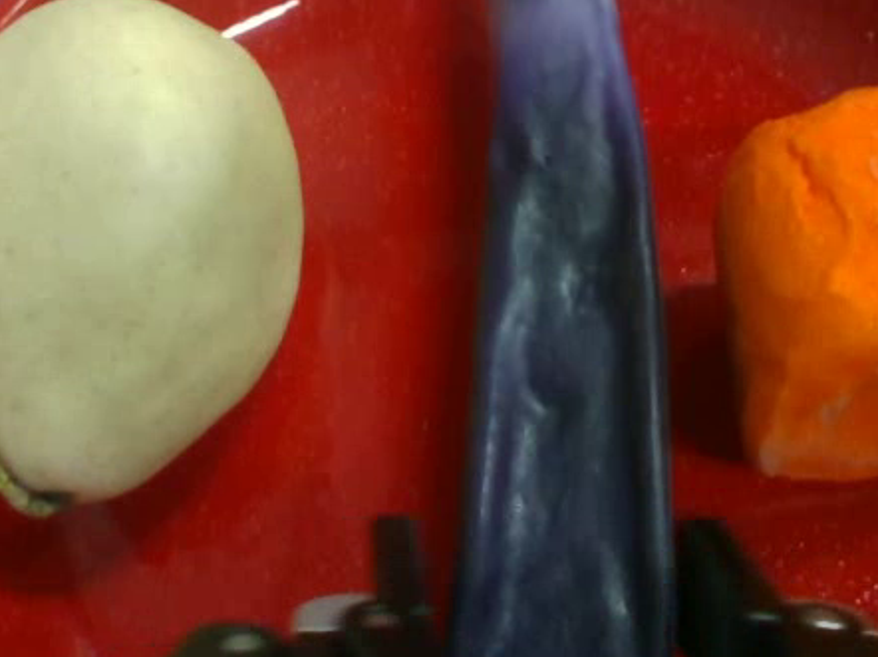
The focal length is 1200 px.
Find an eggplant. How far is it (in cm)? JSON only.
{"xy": [565, 578], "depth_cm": 18.9}
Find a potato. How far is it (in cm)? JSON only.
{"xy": [96, 191], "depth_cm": 19.3}
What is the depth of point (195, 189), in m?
0.197
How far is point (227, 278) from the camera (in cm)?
20.4
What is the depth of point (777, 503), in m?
0.221
